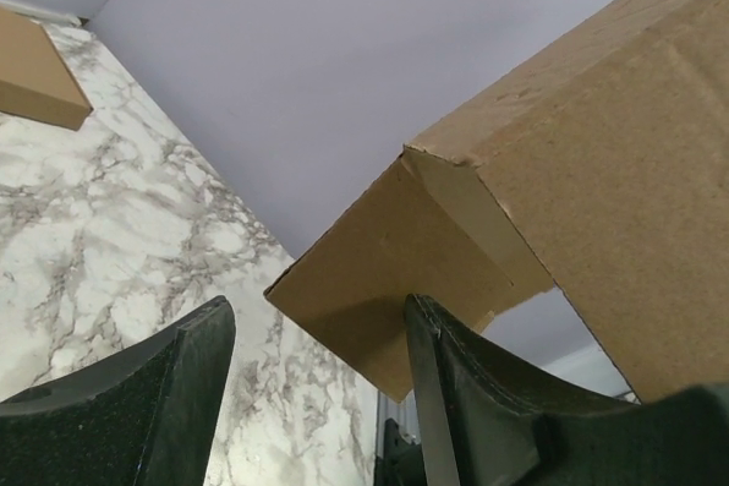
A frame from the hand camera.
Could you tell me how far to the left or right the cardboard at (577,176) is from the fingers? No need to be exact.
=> 2 inches right.
